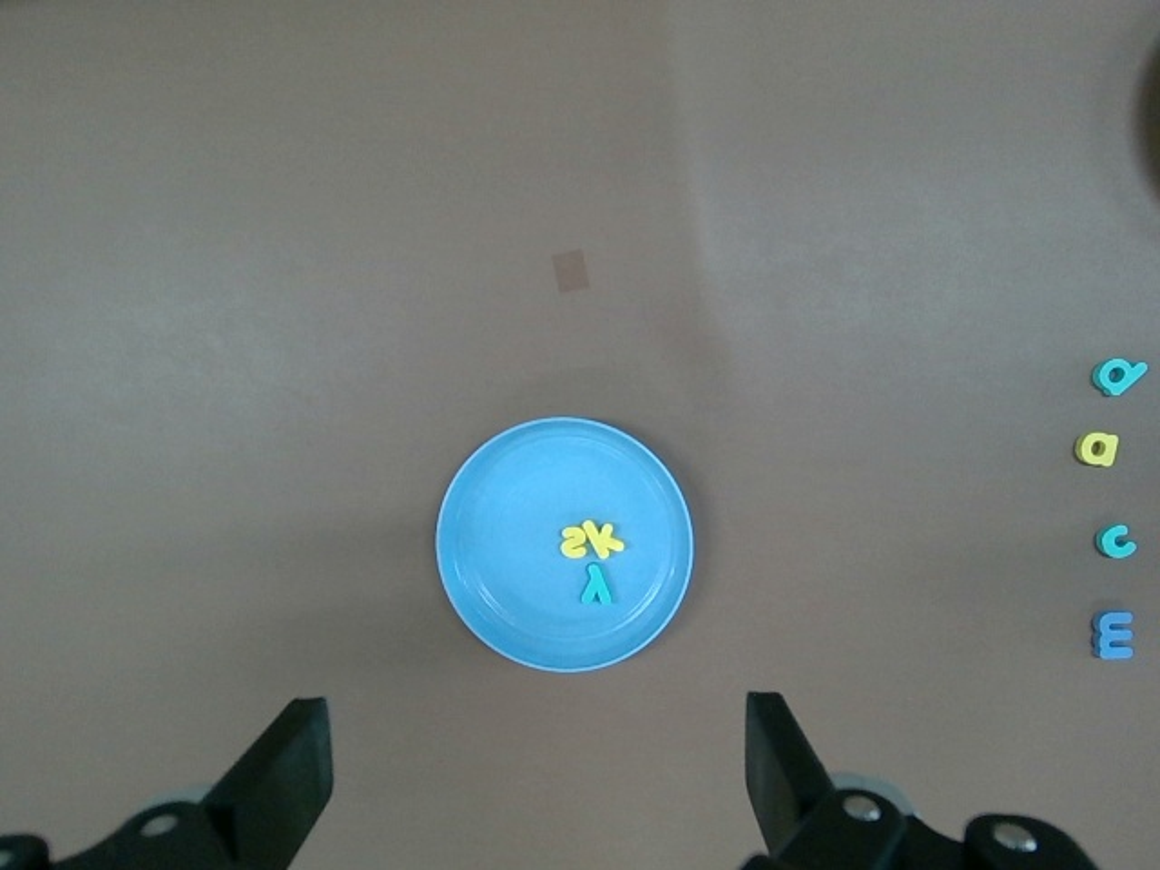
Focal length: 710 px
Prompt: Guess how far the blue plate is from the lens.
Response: The distance from the camera to the blue plate is 56.0 cm.

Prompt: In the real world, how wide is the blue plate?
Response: The estimated width of the blue plate is 19.7 cm.

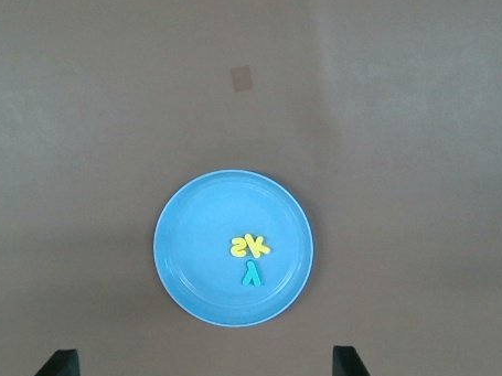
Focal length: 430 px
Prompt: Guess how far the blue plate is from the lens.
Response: The distance from the camera to the blue plate is 55.3 cm.

